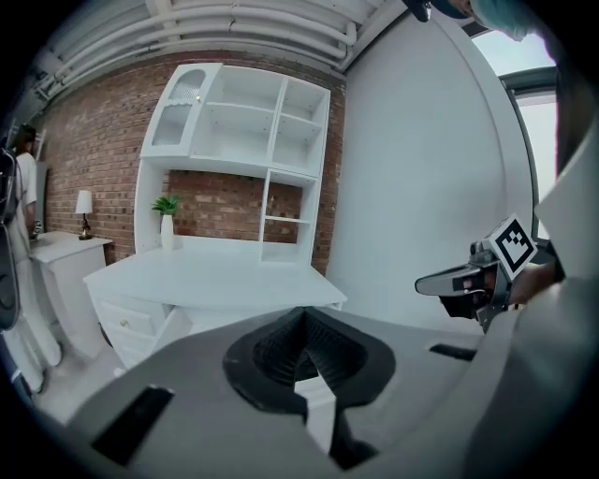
Operator: Quick one: the point at (195, 149) or the point at (251, 212), which is farther out from the camera?
Robot: The point at (251, 212).
Operator: how far past the point at (401, 260) is the point at (374, 249), depth-wise
Robot: Approximately 16.6 cm.
Operator: Less than 150 cm between the lens and the point at (240, 138)?
Robot: Yes.
Operator: How far from the camera would you say the point at (414, 210) is?
Robot: Approximately 54.1 cm.
Operator: I'd like the distance from the camera to the point at (421, 305).
Robot: Approximately 45.6 cm.
